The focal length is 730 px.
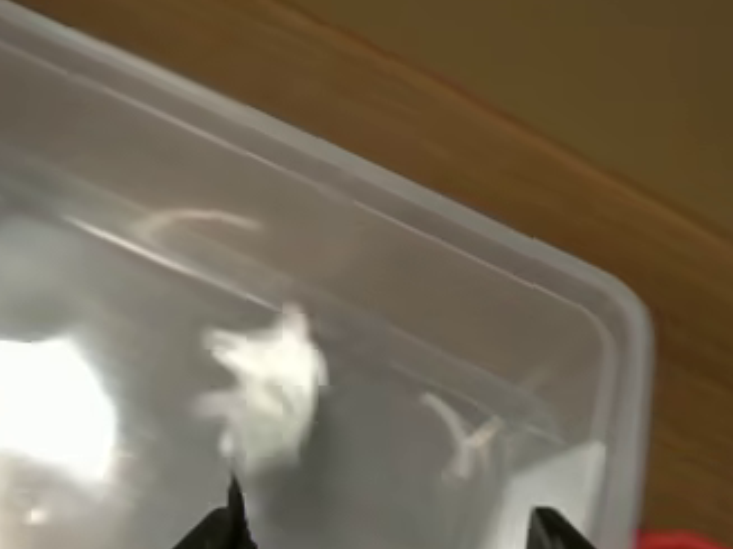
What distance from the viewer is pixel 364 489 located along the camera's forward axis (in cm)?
29.0

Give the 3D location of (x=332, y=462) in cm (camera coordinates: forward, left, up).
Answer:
(29.4, 1.3, -7.6)

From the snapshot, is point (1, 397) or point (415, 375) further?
point (415, 375)

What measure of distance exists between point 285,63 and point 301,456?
0.729ft

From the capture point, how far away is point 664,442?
1.093 ft

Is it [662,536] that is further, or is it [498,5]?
[498,5]

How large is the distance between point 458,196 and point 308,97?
3.84 inches

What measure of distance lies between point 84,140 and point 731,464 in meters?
0.322

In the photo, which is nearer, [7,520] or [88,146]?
[7,520]

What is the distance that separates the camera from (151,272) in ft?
1.056

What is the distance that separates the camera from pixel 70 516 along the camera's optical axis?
0.871ft

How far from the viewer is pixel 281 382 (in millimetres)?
308

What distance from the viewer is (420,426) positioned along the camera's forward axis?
309 millimetres

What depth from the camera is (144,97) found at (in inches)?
10.18

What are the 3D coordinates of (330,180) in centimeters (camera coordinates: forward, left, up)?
(25.5, 1.2, 3.3)

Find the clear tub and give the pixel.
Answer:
(346,198)

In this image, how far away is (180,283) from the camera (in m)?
0.322

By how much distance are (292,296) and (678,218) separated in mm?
227
